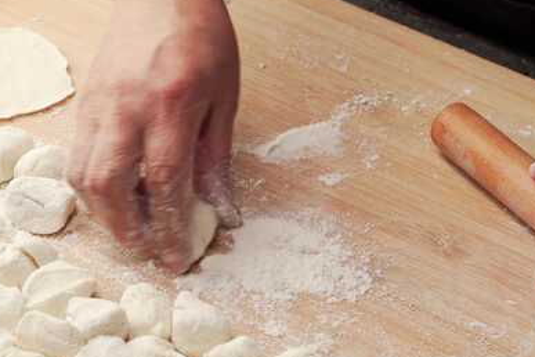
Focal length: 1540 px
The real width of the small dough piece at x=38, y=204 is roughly 43 millimetres.
